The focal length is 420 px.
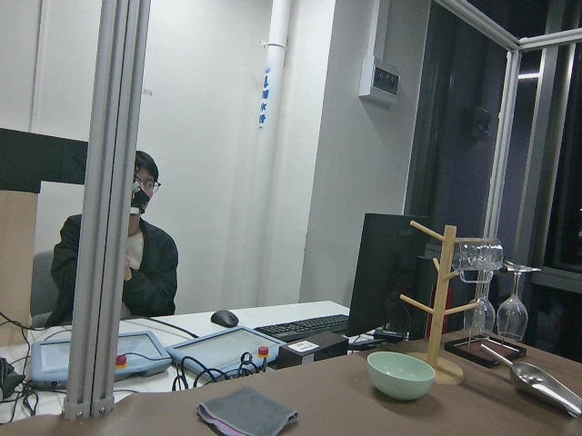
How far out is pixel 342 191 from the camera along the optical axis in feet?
8.890

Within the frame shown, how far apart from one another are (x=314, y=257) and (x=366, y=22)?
1507mm

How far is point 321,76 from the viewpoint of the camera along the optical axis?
252.0cm

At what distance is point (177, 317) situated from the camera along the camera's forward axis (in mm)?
1439

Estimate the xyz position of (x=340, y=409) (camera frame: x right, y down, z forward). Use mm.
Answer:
(88, 338, 755)

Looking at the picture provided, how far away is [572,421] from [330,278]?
198.1 cm

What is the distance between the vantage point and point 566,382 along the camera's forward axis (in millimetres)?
1016

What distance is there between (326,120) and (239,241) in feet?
3.296

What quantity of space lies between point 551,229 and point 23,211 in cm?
264.1

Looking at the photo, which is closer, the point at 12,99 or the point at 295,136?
the point at 12,99

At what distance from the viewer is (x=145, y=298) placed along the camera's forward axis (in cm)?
148.9

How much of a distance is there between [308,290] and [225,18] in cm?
181.5

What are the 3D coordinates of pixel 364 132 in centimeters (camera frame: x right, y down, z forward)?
(47.5, -57.8, 276.4)

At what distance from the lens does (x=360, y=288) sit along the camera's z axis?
1079 millimetres

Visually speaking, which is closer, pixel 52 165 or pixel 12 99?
pixel 52 165

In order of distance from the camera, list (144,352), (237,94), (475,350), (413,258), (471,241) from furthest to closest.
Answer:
(237,94) → (413,258) → (475,350) → (144,352) → (471,241)

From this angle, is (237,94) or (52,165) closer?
(52,165)

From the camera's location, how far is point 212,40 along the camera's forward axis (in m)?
2.679

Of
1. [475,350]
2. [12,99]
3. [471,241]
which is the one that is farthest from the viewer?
[12,99]

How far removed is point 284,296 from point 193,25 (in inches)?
69.79

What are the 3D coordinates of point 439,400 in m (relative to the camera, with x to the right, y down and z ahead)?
(0.295, 0.358, 0.841)

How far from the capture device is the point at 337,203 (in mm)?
2702

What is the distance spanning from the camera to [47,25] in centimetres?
218.4
